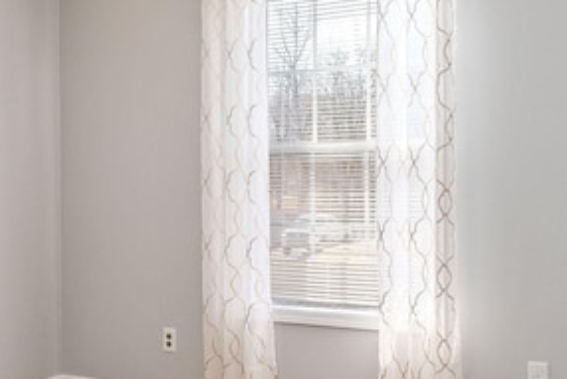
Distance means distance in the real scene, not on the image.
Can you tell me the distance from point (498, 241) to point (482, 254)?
0.29 feet

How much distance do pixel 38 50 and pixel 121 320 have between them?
159 centimetres

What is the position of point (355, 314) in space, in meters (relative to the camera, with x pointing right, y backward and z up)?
(0.33, -3.74, -0.59)

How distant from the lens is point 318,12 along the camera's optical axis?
388 centimetres

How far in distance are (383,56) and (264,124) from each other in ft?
2.18

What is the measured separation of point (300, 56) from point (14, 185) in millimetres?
1672

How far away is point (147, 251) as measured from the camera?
4.19m

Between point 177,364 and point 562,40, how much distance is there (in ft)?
7.93

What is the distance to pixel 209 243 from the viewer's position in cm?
393

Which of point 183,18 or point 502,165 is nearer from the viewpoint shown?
point 502,165

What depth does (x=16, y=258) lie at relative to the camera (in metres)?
4.10

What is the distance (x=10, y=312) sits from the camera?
405cm

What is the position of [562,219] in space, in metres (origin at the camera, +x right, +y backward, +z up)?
(1.14, -3.40, -0.12)

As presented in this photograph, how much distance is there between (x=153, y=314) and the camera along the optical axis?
4176mm

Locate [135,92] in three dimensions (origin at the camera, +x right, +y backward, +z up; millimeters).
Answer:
(-814, -4219, 534)

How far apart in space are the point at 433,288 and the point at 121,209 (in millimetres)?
1747

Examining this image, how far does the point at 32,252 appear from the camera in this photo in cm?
422

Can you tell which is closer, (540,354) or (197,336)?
(540,354)

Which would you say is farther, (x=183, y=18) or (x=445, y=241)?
(x=183, y=18)

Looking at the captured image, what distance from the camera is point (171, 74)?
4.13 m

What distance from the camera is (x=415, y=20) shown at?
354cm
